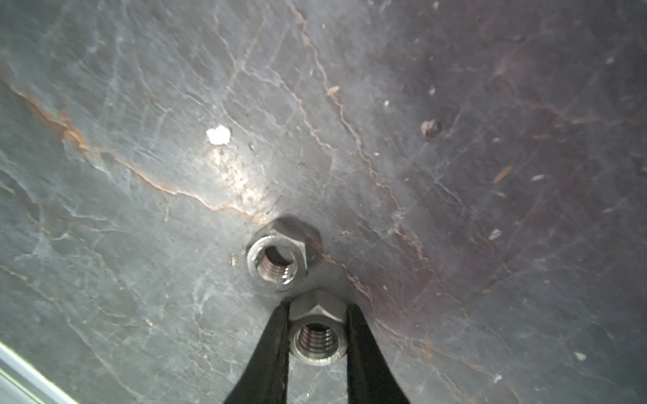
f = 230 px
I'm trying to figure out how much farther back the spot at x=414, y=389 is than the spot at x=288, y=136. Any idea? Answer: 28 millimeters.
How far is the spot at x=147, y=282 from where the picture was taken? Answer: 98 millimeters.
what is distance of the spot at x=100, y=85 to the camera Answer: 78 millimeters.
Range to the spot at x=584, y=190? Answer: 80 millimeters.
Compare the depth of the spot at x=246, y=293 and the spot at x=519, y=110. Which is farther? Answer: The spot at x=246, y=293.
